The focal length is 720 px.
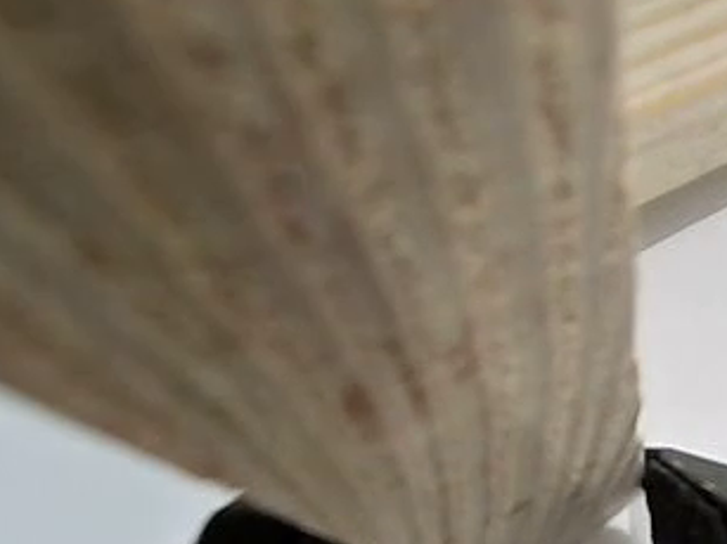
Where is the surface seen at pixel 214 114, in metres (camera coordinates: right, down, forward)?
(-0.008, -0.008, 0.045)

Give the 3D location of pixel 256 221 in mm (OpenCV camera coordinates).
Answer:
(-6, -3, 49)

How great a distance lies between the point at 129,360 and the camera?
0.053 metres

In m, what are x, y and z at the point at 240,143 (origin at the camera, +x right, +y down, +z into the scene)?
(-0.007, -0.007, 0.047)

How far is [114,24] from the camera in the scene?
0.042 metres

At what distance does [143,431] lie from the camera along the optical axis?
5.6 centimetres

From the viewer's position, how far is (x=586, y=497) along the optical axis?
86mm

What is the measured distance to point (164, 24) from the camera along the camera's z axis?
43mm

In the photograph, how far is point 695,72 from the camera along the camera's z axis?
0.374ft

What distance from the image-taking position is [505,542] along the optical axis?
8.1cm

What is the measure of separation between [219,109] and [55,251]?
0.041ft

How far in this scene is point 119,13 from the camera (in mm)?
42

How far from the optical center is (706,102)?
0.113m
